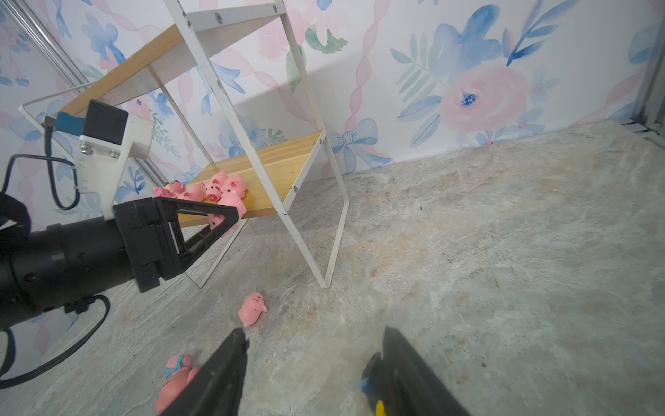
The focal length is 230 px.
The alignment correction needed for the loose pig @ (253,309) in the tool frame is 4.0 in to the left and 7.9 in down.
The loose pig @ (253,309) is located 11.7 in from the end effector's fingertips.
